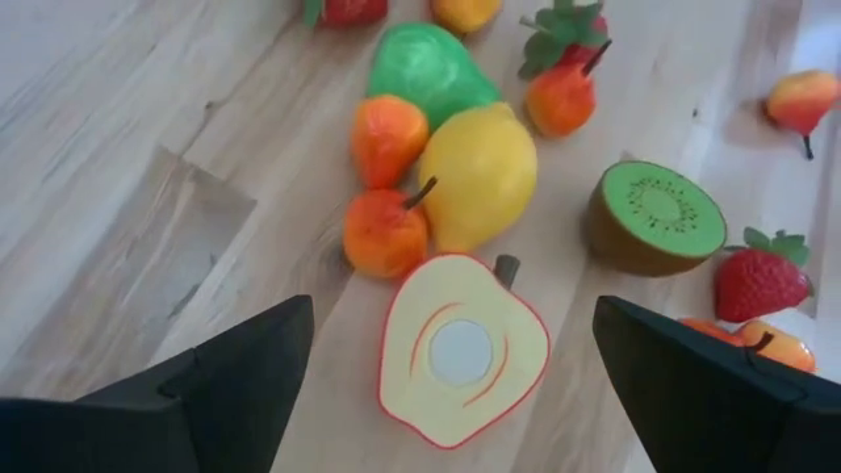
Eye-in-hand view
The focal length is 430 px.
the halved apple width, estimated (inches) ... 2.1
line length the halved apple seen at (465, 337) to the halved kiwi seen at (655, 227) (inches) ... 3.4
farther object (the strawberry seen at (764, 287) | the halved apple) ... strawberry
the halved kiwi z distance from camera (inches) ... 6.3
